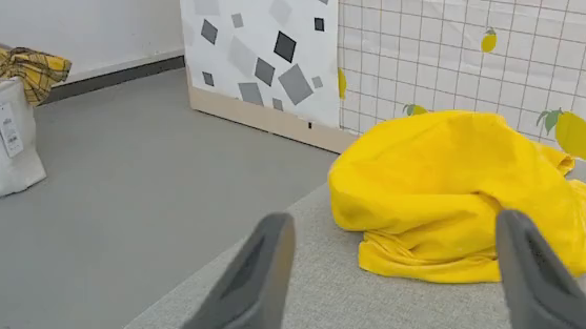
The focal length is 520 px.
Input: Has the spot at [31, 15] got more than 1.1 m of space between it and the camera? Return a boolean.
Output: True
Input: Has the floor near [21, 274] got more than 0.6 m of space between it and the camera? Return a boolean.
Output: True
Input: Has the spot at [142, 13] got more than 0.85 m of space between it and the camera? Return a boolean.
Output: True
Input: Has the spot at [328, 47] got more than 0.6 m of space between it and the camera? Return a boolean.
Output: True
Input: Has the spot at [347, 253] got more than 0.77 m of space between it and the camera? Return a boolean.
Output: False
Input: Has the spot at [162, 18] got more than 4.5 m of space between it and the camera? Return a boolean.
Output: False
